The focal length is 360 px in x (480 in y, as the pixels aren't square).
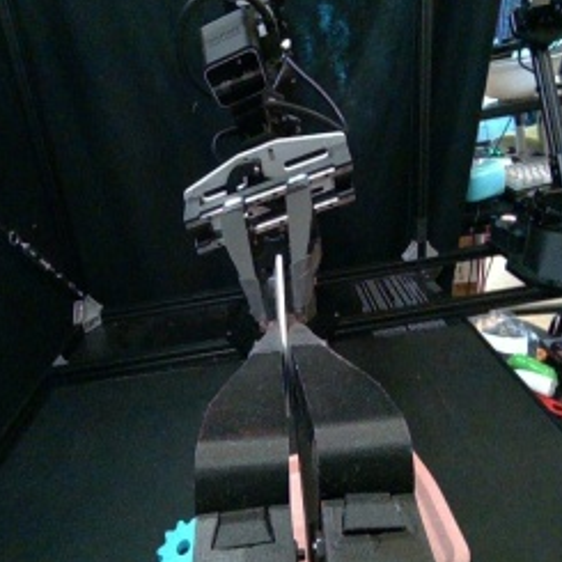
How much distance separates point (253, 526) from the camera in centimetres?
7.3

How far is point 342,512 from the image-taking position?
72mm

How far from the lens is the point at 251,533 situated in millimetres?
72

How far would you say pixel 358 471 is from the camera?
0.072 m
